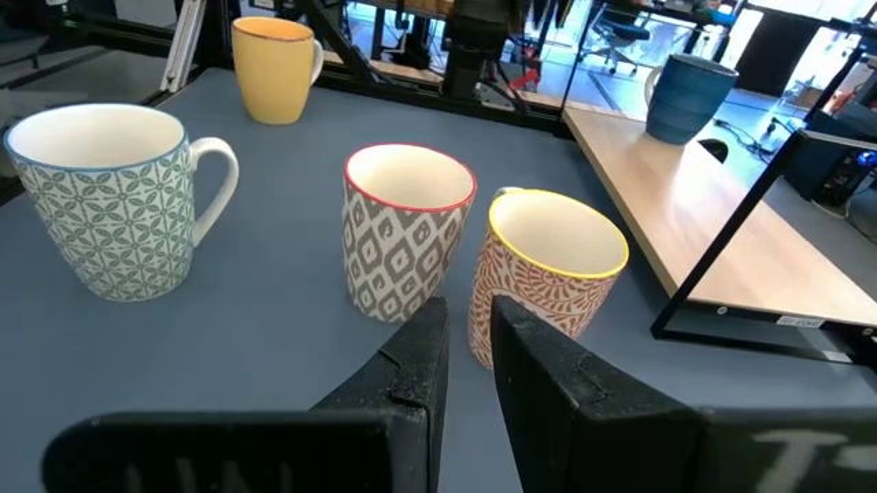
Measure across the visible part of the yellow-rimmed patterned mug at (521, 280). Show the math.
True span: about 7.4 cm
Endpoints: (475, 270), (603, 300)
Span in pixels = sqrt((603 - 475)^2 + (300 - 270)^2) = 131 px
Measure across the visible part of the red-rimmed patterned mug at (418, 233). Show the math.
True span: about 7.2 cm
Endpoints: (343, 231), (460, 235)
Span in pixels = sqrt((460 - 343)^2 + (235 - 231)^2) = 117 px
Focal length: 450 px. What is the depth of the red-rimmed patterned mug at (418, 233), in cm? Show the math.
Depth = focal length * true span / span in pixels = 450 * 7.2 / 117 = 27.7 cm
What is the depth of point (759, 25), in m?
3.189
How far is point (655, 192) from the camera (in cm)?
49.3
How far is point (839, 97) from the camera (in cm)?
281.3
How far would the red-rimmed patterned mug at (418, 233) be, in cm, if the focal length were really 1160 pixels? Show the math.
Depth = focal length * true span / span in pixels = 1160 * 7.2 / 117 = 71.4 cm
